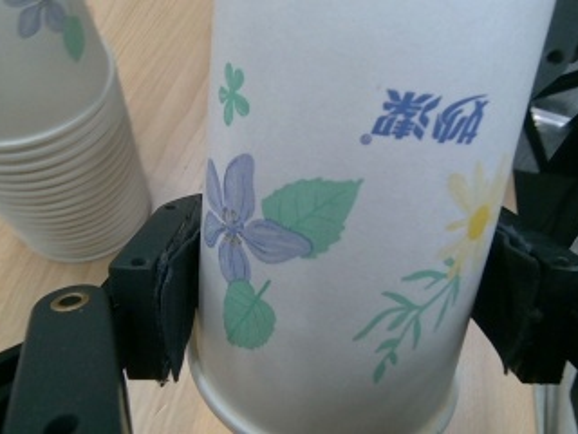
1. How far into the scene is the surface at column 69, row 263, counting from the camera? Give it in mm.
207
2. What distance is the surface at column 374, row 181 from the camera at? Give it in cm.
5.8
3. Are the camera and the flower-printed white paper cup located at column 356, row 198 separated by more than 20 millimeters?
yes
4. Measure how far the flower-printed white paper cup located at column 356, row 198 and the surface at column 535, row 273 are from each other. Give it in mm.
36
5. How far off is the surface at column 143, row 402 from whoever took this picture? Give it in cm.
17.9
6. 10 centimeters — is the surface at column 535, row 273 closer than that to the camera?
yes
